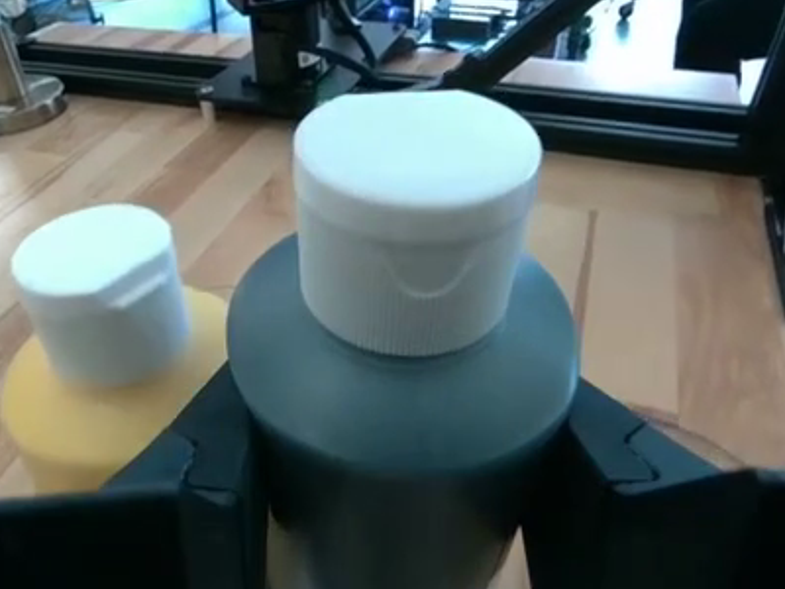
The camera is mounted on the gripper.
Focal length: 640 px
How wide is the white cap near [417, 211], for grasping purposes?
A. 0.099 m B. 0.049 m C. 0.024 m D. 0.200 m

C.

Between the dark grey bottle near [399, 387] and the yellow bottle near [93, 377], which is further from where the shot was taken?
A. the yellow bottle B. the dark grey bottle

A.

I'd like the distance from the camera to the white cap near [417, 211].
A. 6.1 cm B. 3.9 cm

A.

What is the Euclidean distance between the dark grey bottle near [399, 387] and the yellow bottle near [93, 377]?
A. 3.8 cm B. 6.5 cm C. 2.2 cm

B.

